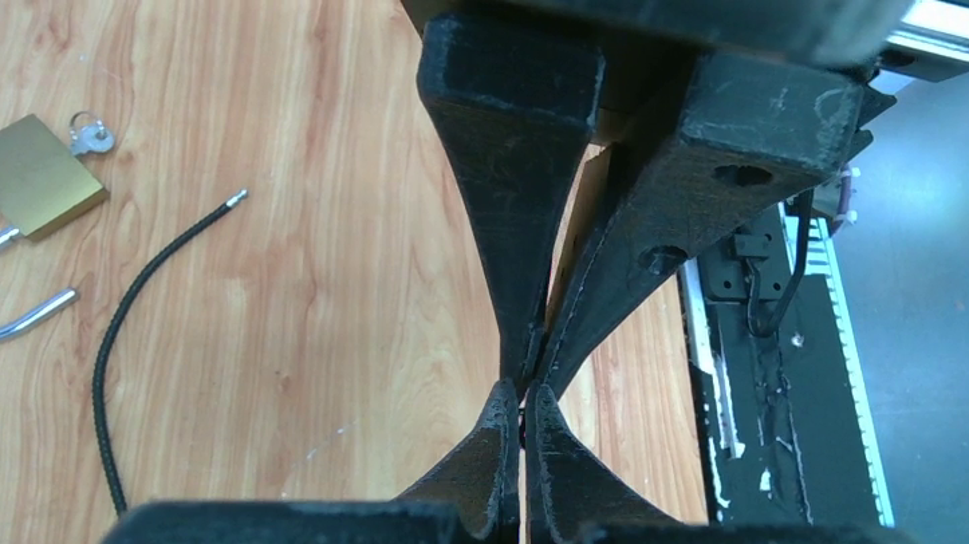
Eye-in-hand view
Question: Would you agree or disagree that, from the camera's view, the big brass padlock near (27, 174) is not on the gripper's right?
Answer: agree

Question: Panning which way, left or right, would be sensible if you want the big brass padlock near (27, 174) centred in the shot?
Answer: left

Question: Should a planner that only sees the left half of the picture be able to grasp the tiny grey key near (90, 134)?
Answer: yes

